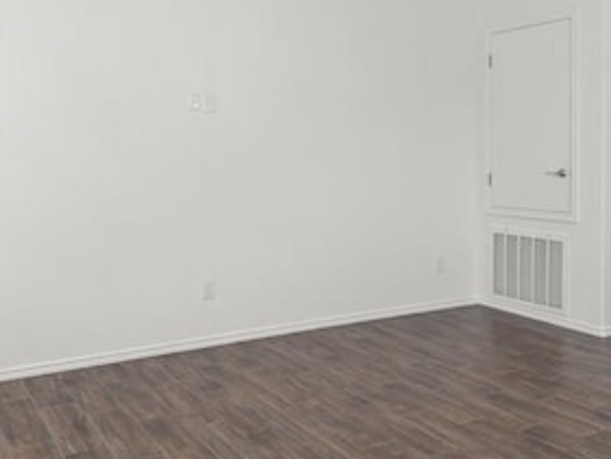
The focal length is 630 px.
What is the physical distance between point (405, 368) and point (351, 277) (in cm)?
111

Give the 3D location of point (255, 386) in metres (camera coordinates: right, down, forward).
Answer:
(-0.29, 0.87, 3.71)

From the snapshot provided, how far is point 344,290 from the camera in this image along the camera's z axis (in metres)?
4.98

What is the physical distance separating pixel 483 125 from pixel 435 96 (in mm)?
532

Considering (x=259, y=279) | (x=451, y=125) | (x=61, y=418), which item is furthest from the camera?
(x=451, y=125)

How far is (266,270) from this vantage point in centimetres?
458

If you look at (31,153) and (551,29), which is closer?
(31,153)

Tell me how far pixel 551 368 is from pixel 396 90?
236 cm

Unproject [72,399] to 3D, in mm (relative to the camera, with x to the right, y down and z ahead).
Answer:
(-1268, 902, 3476)

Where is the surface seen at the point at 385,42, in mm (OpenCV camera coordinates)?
(647, -1529, 4979)

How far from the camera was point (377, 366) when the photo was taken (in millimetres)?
4076

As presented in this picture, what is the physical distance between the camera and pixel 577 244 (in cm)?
488

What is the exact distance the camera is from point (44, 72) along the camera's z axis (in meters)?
3.61

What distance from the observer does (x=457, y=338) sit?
4691 millimetres

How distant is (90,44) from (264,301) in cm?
213

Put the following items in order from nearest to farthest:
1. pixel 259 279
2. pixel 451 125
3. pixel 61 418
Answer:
pixel 61 418 → pixel 259 279 → pixel 451 125

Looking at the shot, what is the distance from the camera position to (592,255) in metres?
4.78

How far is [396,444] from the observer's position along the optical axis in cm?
303

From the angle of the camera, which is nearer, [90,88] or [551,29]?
[90,88]

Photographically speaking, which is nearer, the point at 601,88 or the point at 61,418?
the point at 61,418

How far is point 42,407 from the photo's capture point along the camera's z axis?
336cm

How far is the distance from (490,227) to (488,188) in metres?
0.34

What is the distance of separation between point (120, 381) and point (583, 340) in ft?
10.4
